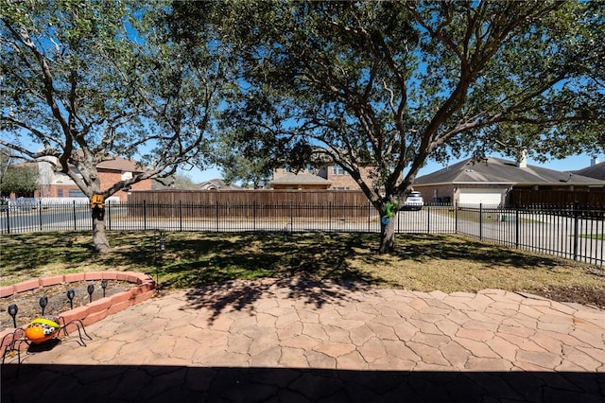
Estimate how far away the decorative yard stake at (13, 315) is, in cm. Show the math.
Endpoints: (15, 303), (13, 327)
Actual size ≈ 29.5 cm
Size in pixels = sqrt((15 - 13)^2 + (327 - 303)^2) = 24 px
Focal length ≈ 280 px
Depth = focal length * actual size / size in pixels = 280 * 29.5 / 24 = 344.2 cm
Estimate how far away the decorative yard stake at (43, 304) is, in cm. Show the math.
Endpoints: (45, 295), (41, 315)
Actual size ≈ 25.8 cm
Size in pixels = sqrt((45 - 41)^2 + (315 - 295)^2) = 20 px
Depth = focal length * actual size / size in pixels = 280 * 25.8 / 20 = 361.2 cm
